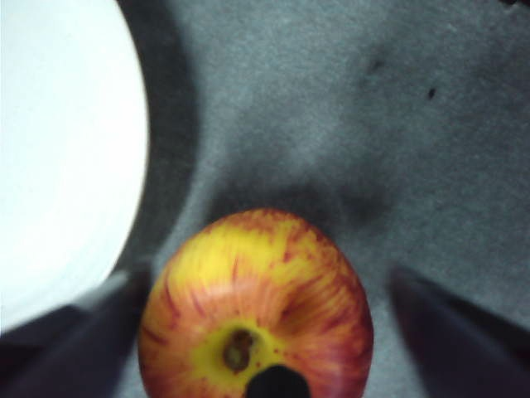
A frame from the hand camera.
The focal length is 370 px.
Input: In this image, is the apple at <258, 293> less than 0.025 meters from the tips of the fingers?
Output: No
